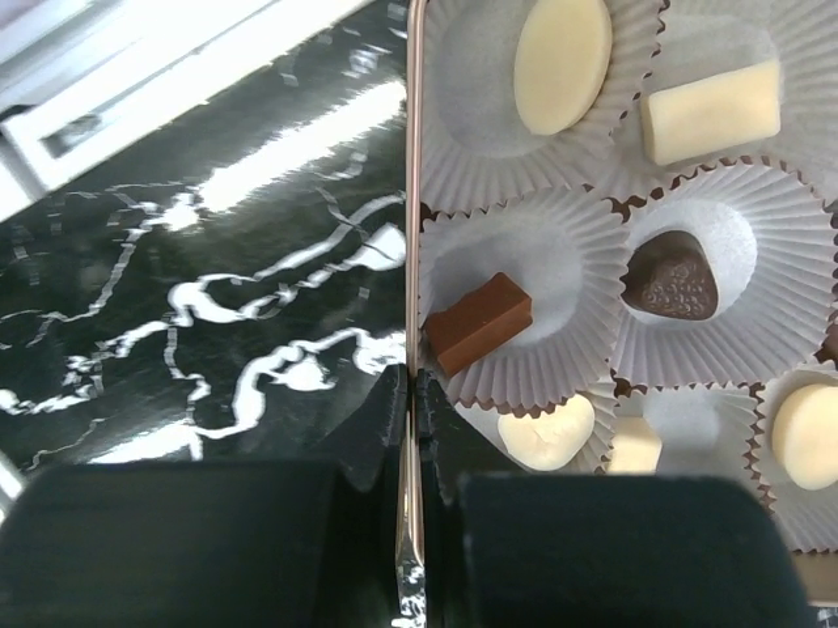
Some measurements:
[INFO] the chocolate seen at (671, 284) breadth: 0.025 m.
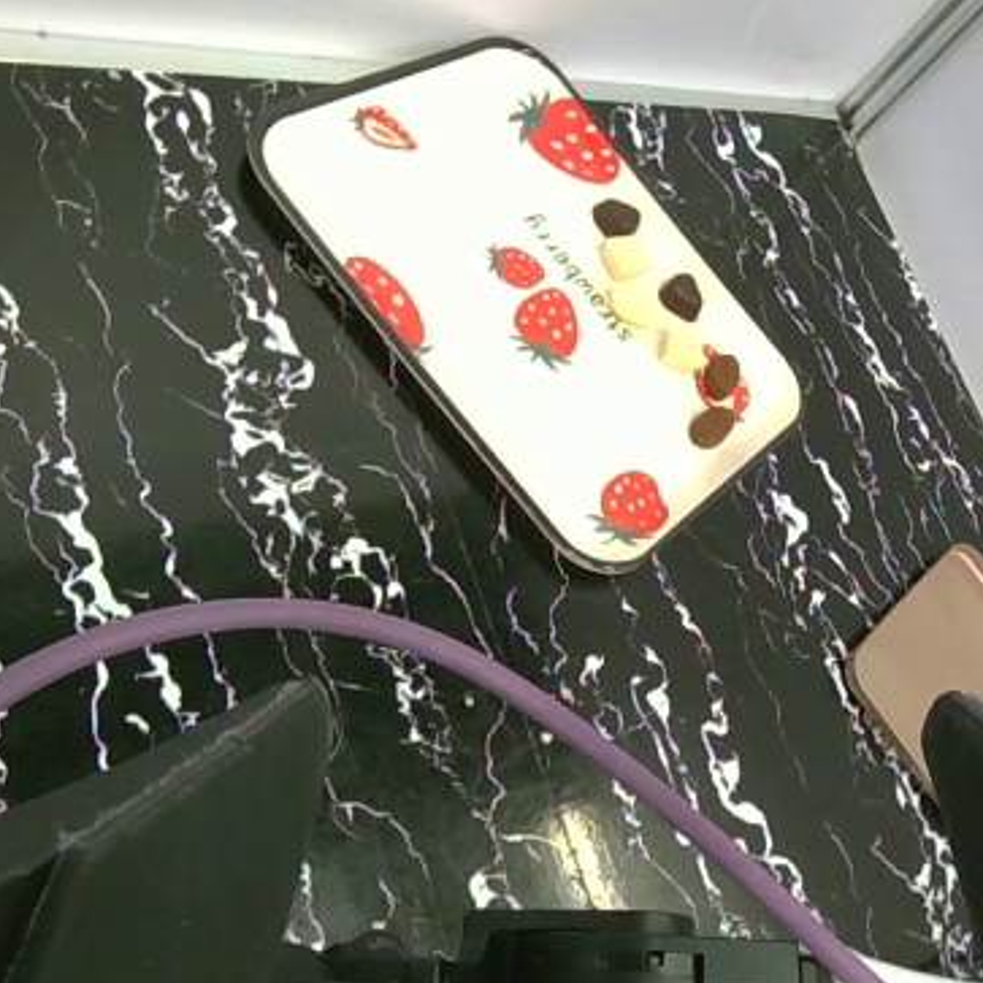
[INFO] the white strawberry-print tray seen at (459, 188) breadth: 0.353 m.
